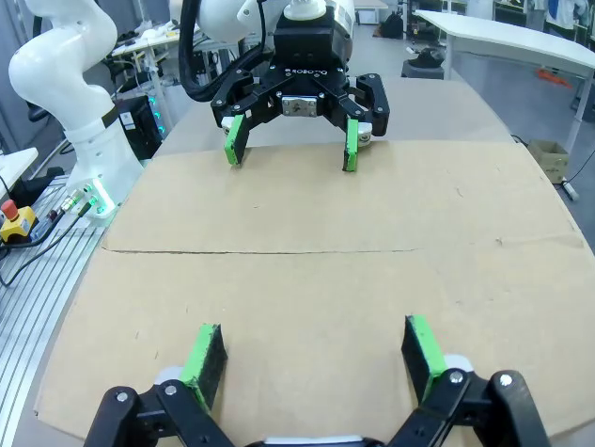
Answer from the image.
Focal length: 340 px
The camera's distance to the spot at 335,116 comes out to 28.7cm.
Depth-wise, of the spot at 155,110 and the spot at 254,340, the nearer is the spot at 254,340.
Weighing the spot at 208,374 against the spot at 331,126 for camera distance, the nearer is the spot at 208,374.
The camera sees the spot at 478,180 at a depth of 21.4cm.
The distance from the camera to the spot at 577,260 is 15.6cm.
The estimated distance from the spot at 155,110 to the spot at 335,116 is 190.3cm.
